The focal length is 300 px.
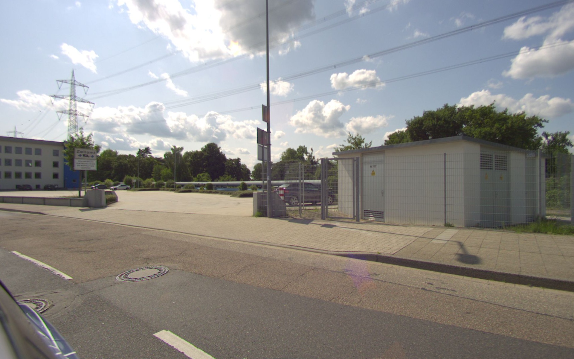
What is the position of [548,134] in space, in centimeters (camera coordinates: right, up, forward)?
(7106, 1138, 7973)

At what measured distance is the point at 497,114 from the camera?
51382 millimetres

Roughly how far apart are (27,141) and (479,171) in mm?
98061

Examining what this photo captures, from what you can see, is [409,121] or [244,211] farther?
[409,121]

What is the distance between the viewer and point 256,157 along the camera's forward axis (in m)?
11.2

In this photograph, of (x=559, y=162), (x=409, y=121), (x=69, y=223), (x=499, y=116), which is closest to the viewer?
(x=559, y=162)

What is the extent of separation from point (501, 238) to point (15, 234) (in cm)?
1213

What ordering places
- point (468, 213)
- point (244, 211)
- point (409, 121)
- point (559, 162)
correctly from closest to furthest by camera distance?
point (559, 162)
point (468, 213)
point (244, 211)
point (409, 121)

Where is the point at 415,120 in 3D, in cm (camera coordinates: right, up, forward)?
(2605, 1107, 5845)

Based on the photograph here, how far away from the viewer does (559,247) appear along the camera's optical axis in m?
5.19

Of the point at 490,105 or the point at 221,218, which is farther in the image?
the point at 490,105

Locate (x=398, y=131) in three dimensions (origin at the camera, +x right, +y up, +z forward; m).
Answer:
(29.38, 11.47, 75.50)

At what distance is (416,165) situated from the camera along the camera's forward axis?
10350mm

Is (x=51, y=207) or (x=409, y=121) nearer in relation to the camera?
(x=51, y=207)

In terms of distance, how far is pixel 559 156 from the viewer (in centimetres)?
735

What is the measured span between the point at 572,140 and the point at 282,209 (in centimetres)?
9831

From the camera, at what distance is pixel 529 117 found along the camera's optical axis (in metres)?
49.4

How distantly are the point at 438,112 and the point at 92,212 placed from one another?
198 feet

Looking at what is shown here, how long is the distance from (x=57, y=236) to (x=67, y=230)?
89cm

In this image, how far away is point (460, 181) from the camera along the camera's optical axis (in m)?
9.12

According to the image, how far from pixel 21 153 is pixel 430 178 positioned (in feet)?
317

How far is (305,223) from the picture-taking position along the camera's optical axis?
9.03 meters

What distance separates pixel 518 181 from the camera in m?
11.1
